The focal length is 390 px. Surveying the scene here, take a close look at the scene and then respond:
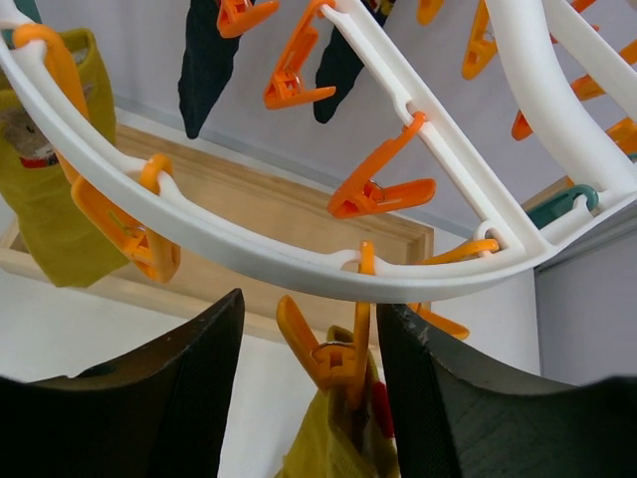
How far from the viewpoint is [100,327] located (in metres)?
0.487

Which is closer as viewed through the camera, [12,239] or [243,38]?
[12,239]

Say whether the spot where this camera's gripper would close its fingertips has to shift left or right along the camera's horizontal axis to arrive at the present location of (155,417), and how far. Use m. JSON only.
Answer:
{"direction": "left", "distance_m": 0.023}

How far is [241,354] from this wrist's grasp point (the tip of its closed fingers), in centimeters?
41.1

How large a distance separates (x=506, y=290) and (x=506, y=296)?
13 millimetres

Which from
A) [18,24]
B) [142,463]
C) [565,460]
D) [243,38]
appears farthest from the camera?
[243,38]

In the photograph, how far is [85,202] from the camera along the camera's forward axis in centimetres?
12.6

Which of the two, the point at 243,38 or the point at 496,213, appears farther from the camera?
the point at 243,38

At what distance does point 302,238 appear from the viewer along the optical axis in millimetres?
626

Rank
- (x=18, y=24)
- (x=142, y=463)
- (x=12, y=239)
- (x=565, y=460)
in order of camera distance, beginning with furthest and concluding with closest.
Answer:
(x=12, y=239) > (x=18, y=24) > (x=142, y=463) > (x=565, y=460)

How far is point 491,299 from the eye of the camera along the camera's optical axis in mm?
699

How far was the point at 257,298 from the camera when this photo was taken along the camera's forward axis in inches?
22.14

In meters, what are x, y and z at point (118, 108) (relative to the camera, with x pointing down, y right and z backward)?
(-0.221, -0.329, -0.637)

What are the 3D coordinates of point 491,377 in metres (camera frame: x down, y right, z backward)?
(0.025, 0.031, -0.070)

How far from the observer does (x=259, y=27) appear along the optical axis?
497mm

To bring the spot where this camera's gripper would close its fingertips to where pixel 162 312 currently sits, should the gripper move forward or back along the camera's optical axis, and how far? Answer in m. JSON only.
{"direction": "forward", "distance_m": 0.366}

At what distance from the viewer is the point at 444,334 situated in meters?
0.099

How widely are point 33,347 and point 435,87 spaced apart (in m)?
0.601

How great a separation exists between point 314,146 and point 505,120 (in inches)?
11.68

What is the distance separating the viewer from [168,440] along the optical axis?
0.225ft

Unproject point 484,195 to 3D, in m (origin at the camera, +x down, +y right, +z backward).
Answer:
(-0.016, 0.056, -0.132)

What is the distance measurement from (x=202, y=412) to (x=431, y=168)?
2.067ft

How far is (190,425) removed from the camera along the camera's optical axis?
0.080 m

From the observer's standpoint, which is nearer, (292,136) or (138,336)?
(138,336)

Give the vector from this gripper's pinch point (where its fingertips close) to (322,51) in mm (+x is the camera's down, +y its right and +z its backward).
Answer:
(-270, 10, -359)

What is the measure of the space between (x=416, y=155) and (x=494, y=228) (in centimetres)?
53.9

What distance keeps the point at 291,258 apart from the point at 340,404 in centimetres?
5.7
